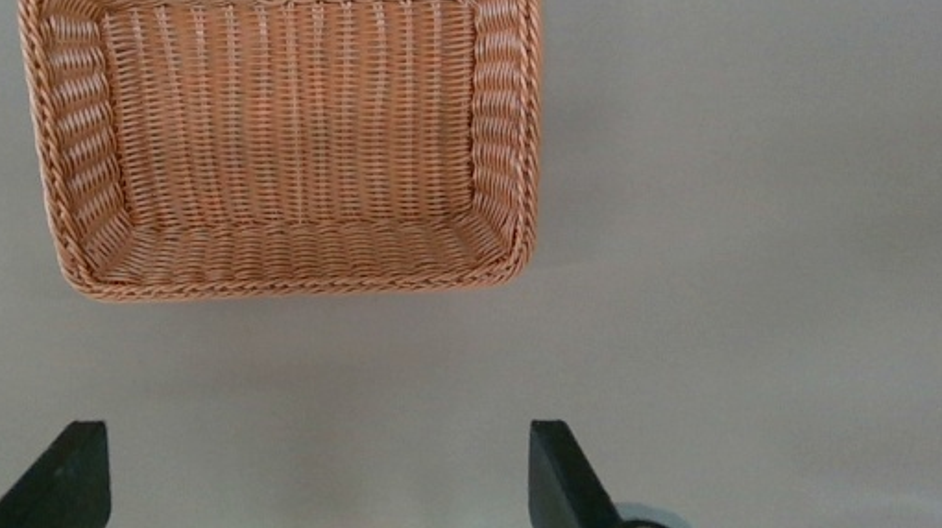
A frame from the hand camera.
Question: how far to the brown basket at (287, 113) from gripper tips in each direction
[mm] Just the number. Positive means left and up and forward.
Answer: (+50, +69, +390)

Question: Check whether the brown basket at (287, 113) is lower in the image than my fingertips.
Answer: no

